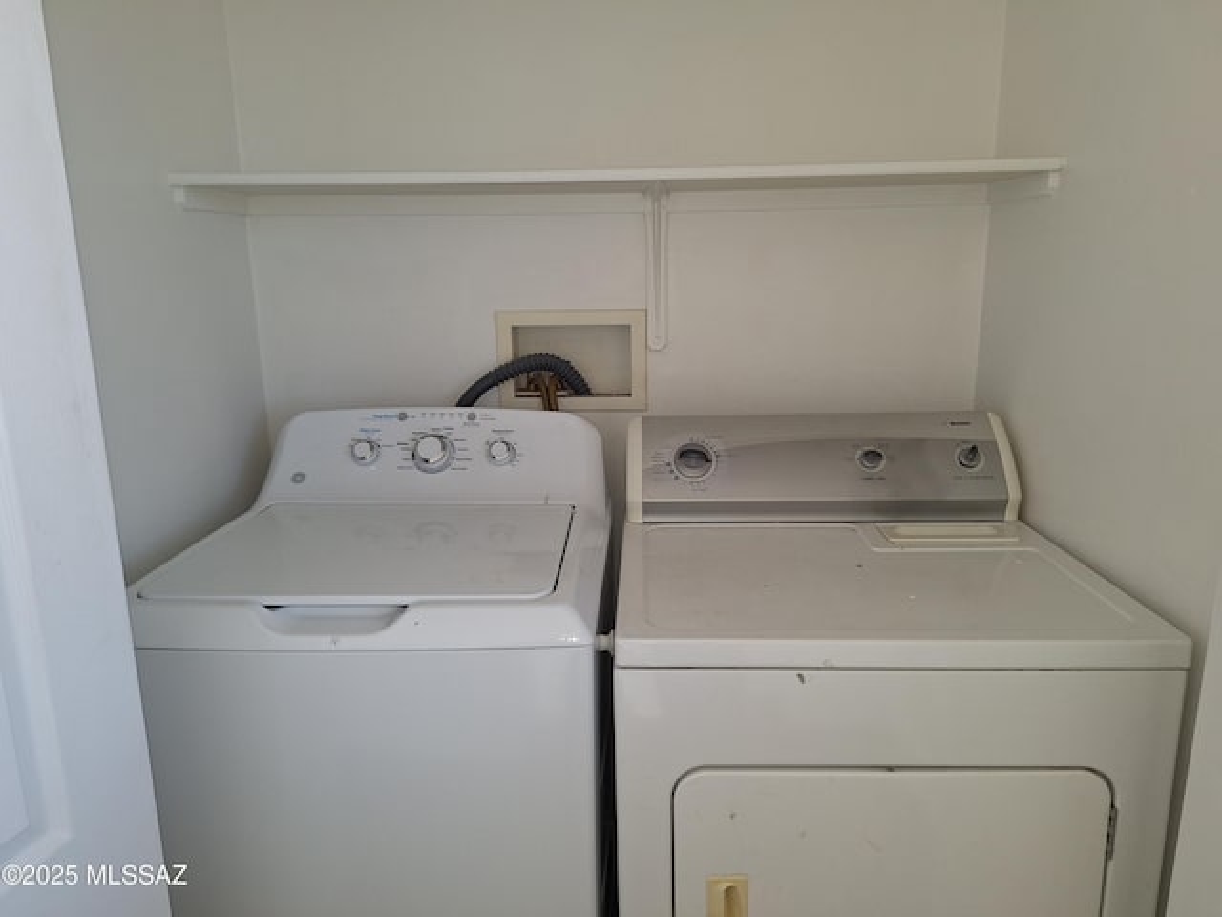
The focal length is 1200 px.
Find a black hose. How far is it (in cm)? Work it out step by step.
Location: (522, 371)
Opposite edges: (463, 394), (575, 369)
Size in pixels = √((575 - 463)² + (394 - 369)²) = 115 px
True size ≈ 22.2 cm
Depth = focal length · true size / size in pixels = 1200 · 22.2 / 115 = 231.7 cm
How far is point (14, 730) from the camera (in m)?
1.310
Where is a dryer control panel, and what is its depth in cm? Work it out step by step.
Location: (820, 469)
Opposite edges: (629, 469), (1014, 472)
Size in pixels = √((1014 - 629)² + (472 - 469)²) = 385 px
True size ≈ 66.2 cm
Depth = focal length · true size / size in pixels = 1200 · 66.2 / 385 = 206.3 cm
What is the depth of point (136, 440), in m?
1.959
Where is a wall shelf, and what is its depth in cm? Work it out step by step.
Location: (598, 180)
Opposite edges: (178, 195), (1056, 188)
Size in pixels = √((1056 - 178)² + (195 - 188)²) = 878 px
True size ≈ 148.3 cm
Depth = focal length · true size / size in pixels = 1200 · 148.3 / 878 = 202.7 cm
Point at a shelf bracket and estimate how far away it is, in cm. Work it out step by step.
Location: (657, 262)
Opposite edges: (657, 182), (657, 348)
Size in pixels = 348 - 182 = 166 px
True size ≈ 31.6 cm
Depth = focal length · true size / size in pixels = 1200 · 31.6 / 166 = 228.4 cm
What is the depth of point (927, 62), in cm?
220.2
